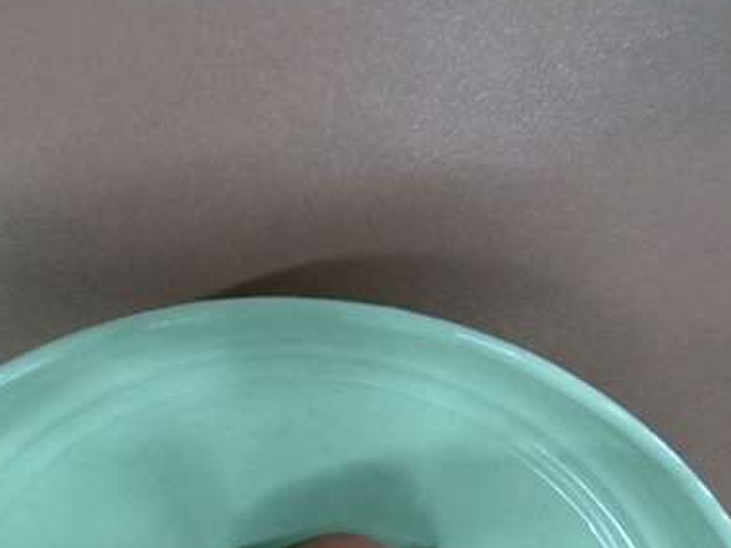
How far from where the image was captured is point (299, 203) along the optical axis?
0.147 m

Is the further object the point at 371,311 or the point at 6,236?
the point at 6,236

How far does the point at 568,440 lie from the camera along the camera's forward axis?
0.138 m

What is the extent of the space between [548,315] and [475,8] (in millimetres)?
61

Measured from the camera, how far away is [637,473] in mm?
133

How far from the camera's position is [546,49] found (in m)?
0.143

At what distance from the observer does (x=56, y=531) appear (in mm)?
151

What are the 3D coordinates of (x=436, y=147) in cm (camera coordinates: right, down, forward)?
(1.4, -2.4, 14.5)

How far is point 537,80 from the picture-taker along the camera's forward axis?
144 mm

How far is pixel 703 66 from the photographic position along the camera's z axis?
0.470ft

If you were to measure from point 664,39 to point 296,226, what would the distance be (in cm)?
7.9

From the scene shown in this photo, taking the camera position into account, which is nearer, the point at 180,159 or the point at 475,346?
the point at 475,346

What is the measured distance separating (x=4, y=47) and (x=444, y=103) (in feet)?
0.273

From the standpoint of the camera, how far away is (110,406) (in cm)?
14.4

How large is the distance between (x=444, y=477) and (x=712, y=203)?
76mm

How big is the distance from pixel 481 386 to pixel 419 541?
0.127ft

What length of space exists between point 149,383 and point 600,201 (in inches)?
3.71

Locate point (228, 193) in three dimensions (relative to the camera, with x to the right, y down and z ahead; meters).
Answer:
(-0.026, -0.015, 0.147)

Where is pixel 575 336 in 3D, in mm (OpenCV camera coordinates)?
(43, 13, 150)

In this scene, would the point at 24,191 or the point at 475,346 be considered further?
the point at 24,191

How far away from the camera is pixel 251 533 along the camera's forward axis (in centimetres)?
15.2
